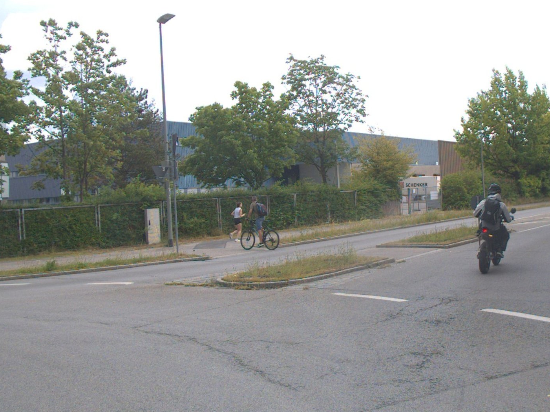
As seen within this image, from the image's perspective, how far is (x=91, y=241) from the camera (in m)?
26.4

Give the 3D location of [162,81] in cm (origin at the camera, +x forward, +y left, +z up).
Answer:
(2421, 424, 450)

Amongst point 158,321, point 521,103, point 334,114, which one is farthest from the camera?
point 521,103

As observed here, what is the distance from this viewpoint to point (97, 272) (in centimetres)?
1817

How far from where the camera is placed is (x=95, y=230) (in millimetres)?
26509

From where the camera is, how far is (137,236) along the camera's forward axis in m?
27.6

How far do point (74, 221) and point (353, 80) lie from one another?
1846 cm

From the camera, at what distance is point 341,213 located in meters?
36.5

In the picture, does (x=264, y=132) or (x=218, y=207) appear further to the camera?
(x=264, y=132)

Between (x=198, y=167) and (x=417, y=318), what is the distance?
1013 inches

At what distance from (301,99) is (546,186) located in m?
33.4

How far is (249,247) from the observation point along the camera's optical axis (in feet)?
74.4

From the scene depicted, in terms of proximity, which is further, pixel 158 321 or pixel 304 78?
pixel 304 78

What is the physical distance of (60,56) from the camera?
27652 mm

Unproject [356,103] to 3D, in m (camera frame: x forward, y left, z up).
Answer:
(36.86, -4.77, 5.73)

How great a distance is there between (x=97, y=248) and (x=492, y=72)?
135 ft

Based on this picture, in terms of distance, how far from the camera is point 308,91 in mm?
37601

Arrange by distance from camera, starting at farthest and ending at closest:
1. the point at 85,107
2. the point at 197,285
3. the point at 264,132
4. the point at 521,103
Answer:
the point at 521,103 → the point at 264,132 → the point at 85,107 → the point at 197,285

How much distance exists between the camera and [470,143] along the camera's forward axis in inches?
2222

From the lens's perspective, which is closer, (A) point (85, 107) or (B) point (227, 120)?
(A) point (85, 107)

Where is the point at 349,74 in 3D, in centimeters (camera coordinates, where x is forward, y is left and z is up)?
(3797, -447, 756)

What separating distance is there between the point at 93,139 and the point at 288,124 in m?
10.0

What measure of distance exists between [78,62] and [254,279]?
19536 millimetres
